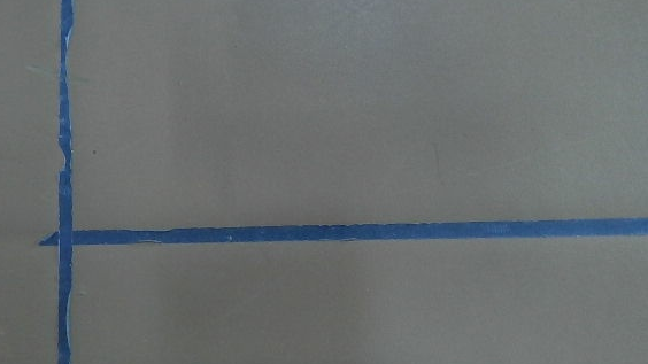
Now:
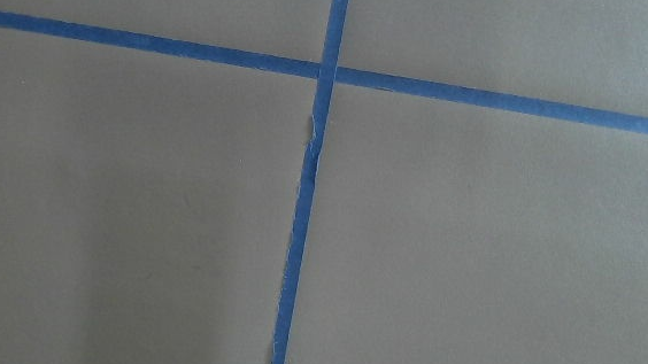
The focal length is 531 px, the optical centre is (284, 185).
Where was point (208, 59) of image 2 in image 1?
[573, 233]
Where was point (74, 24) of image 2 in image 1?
[420, 223]
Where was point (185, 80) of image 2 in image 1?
[552, 260]
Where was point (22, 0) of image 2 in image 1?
[361, 209]
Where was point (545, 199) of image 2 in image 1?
out of view
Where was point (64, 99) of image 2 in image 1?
[424, 302]
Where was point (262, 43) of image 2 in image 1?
[629, 205]
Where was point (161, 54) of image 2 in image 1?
[520, 237]
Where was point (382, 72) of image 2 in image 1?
out of view
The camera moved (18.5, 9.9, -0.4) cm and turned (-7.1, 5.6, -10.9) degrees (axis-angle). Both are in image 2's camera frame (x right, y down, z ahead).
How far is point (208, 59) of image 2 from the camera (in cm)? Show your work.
Same point in image 1: (573, 233)
Lens distortion: small
Without the rotation = (573, 233) rotated by (7.1, -5.6, 10.9) degrees = (500, 213)
Shift in x = 500 − 208 = 292 px
Pixels from centre = 500 − 284 = 216 px
Depth = (focal length × move right − pixels from centre × move ahead) ÷ shift = (531 × 18.5 − 216 × (-0.4)) ÷ 292 = (9823.5 − (-86.4)) ÷ 292 = 9909.9 ÷ 292 = 33.9 cm
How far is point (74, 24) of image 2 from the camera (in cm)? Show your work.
Same point in image 1: (420, 223)
Lens distortion: small
Without the rotation = (420, 223) rotated by (7.1, -5.6, 10.9) degrees = (363, 177)
Shift in x = 363 − 74 = 289 px
Pixels from centre = 363 − 284 = 79 px
Depth = (focal length × move right − pixels from centre × move ahead) ÷ shift = (531 × 18.5 − 79 × (-0.4)) ÷ 289 = (9823.5 − (-31.6)) ÷ 289 = 9855.1 ÷ 289 = 34.1 cm
